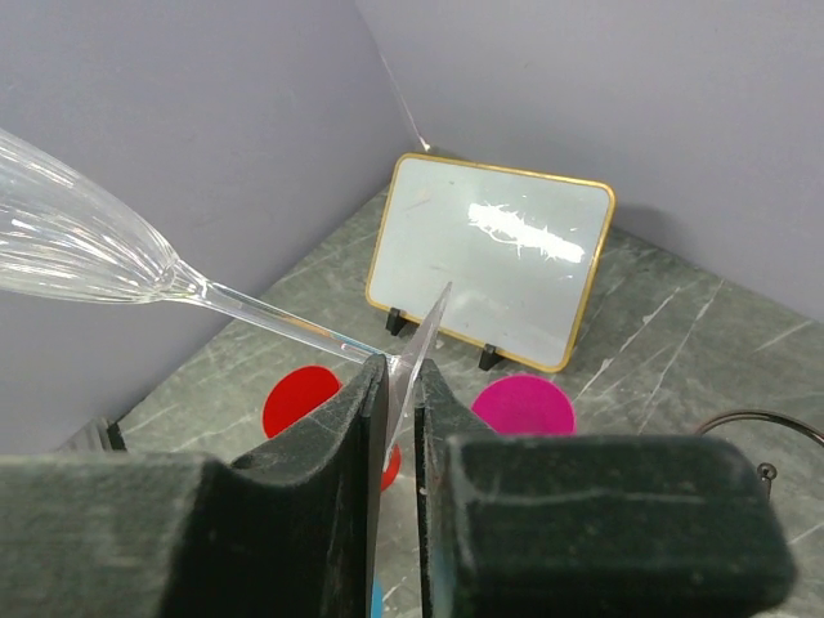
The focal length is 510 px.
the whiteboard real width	210 millimeters
